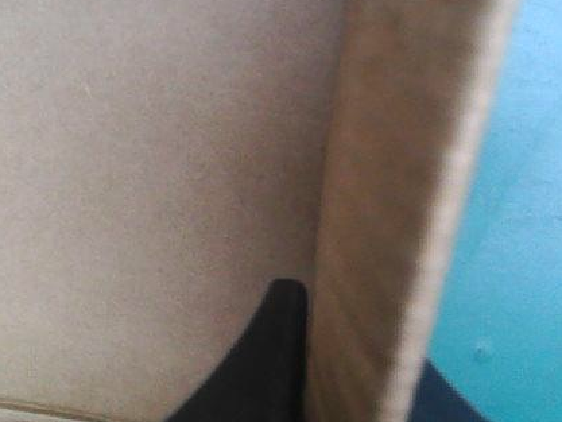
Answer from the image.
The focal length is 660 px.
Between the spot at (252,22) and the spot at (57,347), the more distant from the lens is the spot at (57,347).
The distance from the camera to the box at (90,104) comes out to 16 cm.
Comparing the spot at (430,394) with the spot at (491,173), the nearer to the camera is the spot at (430,394).
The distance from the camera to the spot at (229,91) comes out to 16 cm.
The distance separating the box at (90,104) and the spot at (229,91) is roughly 3 cm.
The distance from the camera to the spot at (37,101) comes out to 16 cm.
